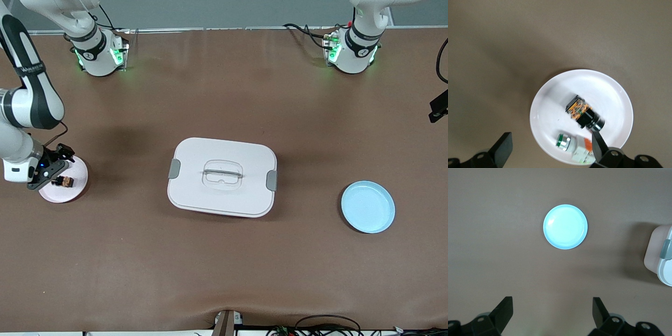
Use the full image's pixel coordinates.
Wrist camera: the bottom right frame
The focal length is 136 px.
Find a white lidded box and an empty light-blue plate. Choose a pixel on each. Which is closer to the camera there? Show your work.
White lidded box: at (661, 255), depth ≈ 44.5 cm
Empty light-blue plate: at (565, 226), depth ≈ 57.9 cm
Depths: 44.5 < 57.9
Closer to the camera: white lidded box
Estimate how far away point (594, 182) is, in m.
0.55
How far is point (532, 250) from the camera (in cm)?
60.5
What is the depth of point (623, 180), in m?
0.55
